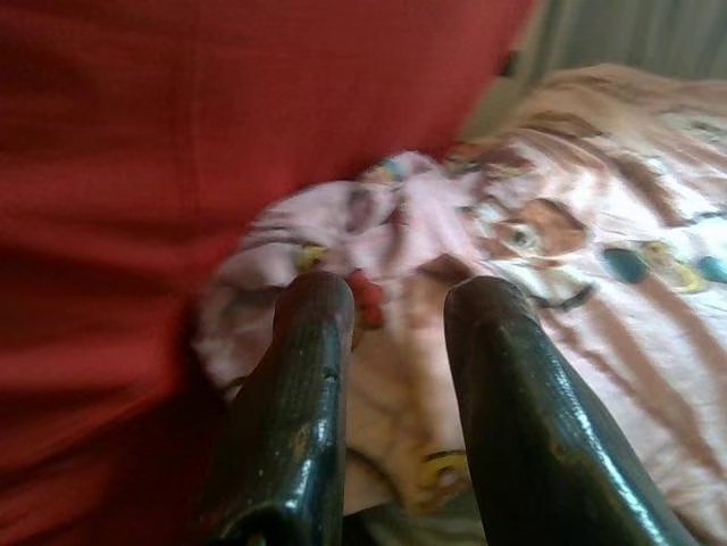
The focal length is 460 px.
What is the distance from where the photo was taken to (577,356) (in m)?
0.38

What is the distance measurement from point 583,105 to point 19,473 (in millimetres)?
1139

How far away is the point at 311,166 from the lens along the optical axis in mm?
490

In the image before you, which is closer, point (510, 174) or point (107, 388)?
point (107, 388)

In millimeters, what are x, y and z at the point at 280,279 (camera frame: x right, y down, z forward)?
(-78, 5, 422)

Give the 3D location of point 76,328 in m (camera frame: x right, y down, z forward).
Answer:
(-0.190, 0.036, 0.301)

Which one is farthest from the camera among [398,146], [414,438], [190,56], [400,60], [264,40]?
[398,146]

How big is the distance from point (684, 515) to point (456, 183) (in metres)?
0.49

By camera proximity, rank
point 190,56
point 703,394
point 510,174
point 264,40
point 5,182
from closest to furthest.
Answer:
point 5,182, point 190,56, point 264,40, point 703,394, point 510,174

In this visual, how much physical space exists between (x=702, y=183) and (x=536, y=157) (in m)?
0.27

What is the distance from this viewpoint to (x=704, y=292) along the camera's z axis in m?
0.47

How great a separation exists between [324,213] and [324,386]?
0.43 metres

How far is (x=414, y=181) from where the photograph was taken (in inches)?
23.14

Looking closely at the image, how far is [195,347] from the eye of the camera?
0.42 m

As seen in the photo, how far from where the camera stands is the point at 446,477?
0.33 metres

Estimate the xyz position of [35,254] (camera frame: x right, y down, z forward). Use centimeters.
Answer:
(-17.4, -1.0, 24.1)

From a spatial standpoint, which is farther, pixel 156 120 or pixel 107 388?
pixel 107 388

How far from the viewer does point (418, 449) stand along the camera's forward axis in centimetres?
33.6

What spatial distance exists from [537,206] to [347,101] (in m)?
0.32

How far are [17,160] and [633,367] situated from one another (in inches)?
17.49

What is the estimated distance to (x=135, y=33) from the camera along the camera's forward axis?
0.22 meters

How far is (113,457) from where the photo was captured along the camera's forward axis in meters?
0.38

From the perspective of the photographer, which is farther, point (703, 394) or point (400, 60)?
point (400, 60)
